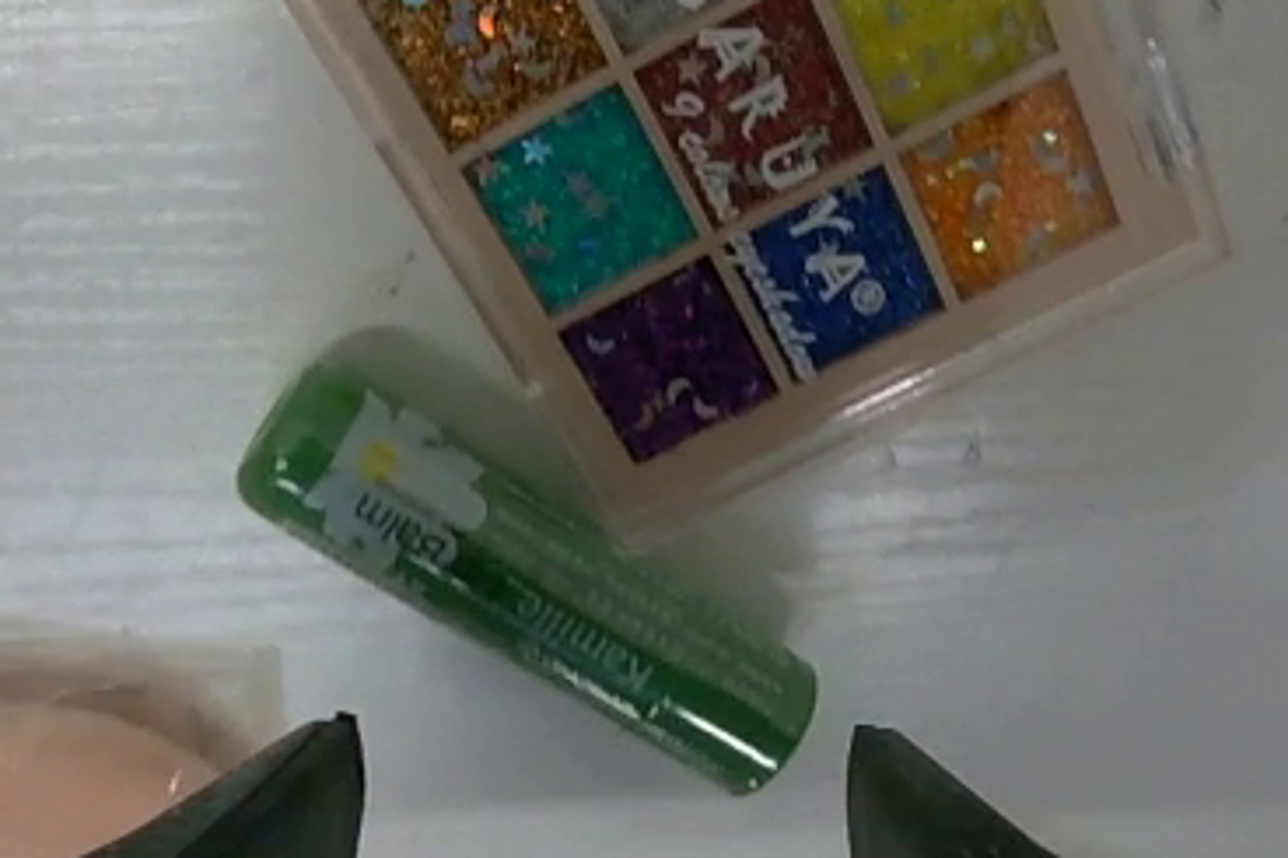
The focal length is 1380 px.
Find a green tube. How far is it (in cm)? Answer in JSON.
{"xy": [351, 471], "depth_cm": 13.9}
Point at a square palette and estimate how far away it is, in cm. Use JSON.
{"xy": [754, 68], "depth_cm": 13.1}
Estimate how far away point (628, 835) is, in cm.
18.6
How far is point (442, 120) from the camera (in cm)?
13.2
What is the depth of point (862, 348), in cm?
14.5
